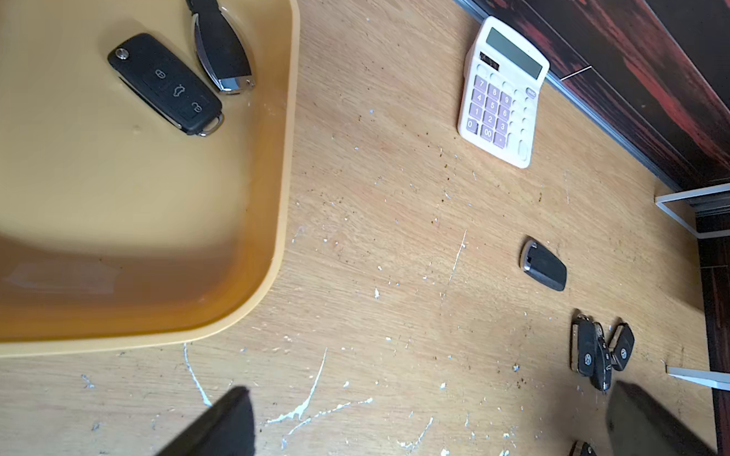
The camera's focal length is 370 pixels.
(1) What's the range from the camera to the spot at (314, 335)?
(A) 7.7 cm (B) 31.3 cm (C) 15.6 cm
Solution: B
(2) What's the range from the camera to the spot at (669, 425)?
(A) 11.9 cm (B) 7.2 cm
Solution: B
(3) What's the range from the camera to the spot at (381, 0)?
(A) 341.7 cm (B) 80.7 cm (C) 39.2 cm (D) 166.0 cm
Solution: C
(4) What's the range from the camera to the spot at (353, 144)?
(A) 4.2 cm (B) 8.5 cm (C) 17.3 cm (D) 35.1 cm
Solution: D
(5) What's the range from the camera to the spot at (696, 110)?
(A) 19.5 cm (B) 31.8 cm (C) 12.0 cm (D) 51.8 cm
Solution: D
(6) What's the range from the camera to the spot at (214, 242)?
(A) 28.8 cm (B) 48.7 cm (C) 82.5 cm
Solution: A
